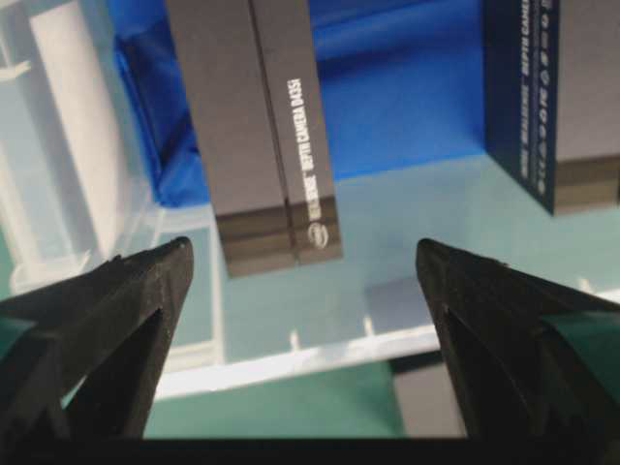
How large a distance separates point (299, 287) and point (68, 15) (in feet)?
0.493

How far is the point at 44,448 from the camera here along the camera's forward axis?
0.088 metres

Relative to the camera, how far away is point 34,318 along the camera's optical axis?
10.2 cm

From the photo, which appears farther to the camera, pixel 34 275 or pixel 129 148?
pixel 129 148

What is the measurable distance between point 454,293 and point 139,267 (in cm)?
6.9

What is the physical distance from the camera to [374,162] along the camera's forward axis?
0.371m

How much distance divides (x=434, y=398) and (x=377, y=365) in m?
0.088

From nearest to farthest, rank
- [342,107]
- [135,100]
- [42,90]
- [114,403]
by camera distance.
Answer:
[114,403], [42,90], [135,100], [342,107]

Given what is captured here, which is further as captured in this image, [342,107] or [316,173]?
[342,107]

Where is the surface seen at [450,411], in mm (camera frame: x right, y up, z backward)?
(92, -111, -374)

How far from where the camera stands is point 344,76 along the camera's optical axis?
1.130 ft

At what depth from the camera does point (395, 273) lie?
28.6 centimetres

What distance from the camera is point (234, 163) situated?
0.258m

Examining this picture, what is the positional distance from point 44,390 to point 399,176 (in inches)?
11.77

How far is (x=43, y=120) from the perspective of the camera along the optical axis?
205 millimetres

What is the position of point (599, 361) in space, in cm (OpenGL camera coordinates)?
(4.4, -2.0, -9.0)

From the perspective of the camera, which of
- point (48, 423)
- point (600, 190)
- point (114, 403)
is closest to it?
point (48, 423)

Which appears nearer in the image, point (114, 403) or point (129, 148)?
point (114, 403)

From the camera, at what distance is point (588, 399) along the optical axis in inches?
3.47

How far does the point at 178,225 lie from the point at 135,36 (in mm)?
112

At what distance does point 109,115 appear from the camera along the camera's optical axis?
0.915 feet

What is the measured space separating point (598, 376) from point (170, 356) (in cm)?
18.8

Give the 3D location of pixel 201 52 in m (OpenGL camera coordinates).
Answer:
(-0.038, 0.067, -0.237)
